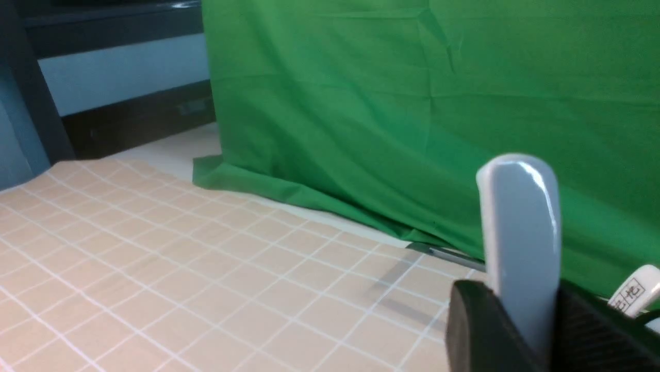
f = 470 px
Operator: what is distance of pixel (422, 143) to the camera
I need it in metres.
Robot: 0.446 metres
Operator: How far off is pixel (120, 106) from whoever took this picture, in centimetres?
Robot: 131.7 centimetres
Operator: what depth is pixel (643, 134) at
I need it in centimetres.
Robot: 33.5 centimetres
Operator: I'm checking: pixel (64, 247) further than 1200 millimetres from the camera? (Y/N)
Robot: N
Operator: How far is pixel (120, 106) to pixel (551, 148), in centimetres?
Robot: 124.1 centimetres
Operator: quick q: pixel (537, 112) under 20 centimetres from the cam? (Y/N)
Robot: N
